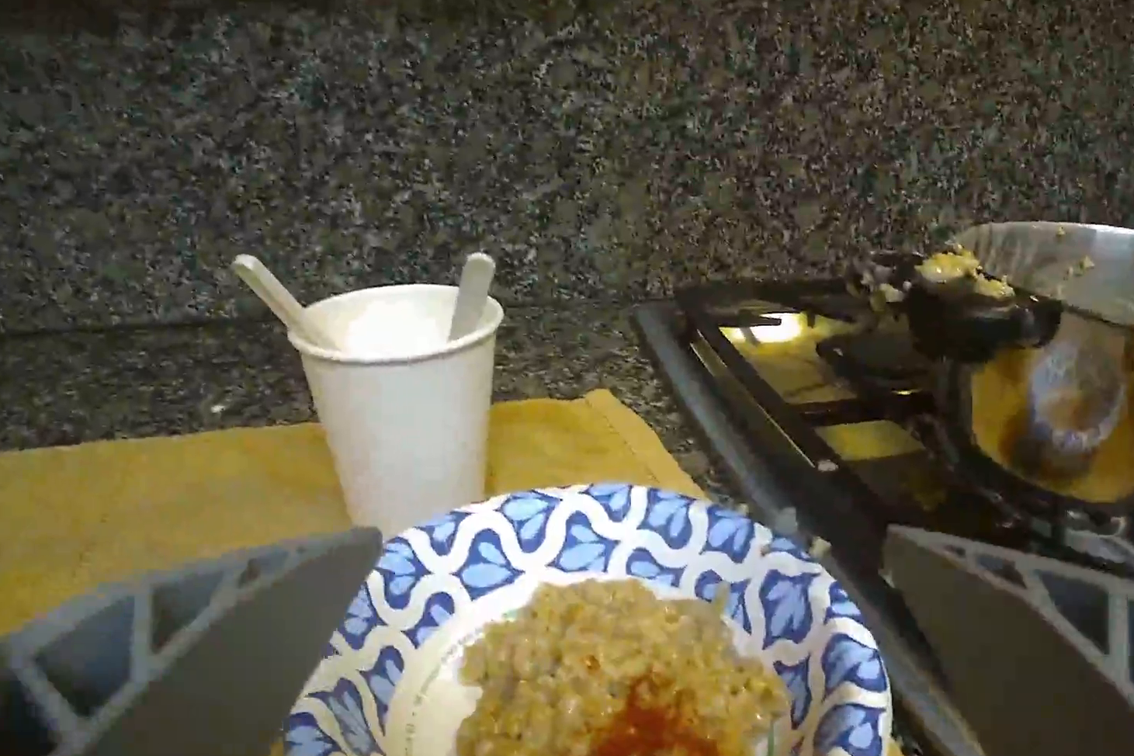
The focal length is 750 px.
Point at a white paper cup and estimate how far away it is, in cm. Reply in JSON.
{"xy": [400, 400], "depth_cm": 29.1}
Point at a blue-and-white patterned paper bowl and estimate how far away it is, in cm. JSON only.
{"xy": [372, 726], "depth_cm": 22.0}
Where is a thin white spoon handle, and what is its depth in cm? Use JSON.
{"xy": [247, 271], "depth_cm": 26.9}
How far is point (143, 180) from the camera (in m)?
0.565
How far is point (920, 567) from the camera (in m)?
0.100
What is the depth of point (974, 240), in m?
0.374
